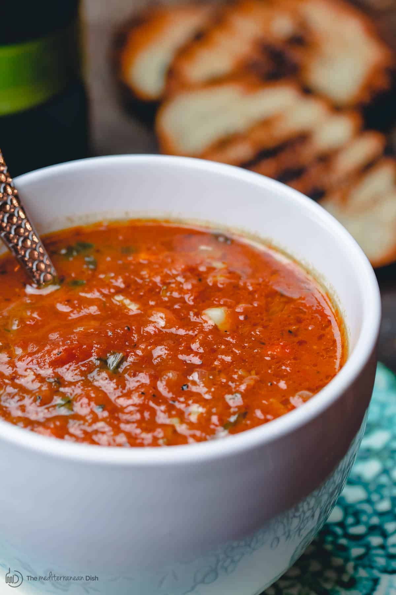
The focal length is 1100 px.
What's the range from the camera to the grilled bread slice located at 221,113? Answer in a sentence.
The camera is separated from the grilled bread slice located at 221,113 by 21.8 in.
